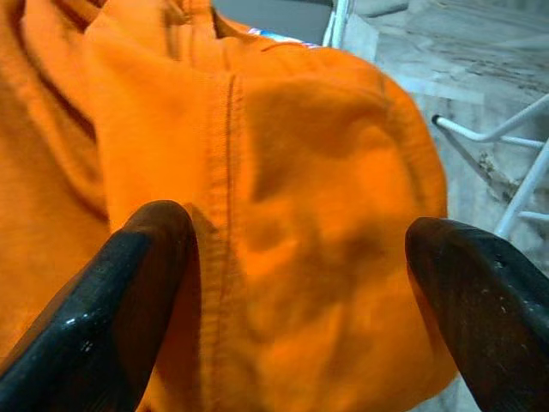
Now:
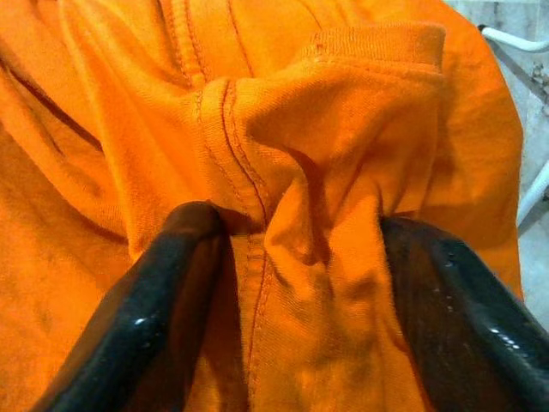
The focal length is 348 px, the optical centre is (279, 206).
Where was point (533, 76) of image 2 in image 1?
[480, 162]
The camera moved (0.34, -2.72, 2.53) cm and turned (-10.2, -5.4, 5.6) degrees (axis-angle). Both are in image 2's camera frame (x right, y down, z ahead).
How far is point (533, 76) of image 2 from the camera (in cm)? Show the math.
In image 1: (480, 162)
Lens distortion: small
Corrected for the turn = (480, 162) rotated by (10.2, 5.4, -5.6) degrees = (528, 68)
Disparity in y = 68 - 76 = -8 px, too small to triangulate
Estimated depth: about 84.4 cm
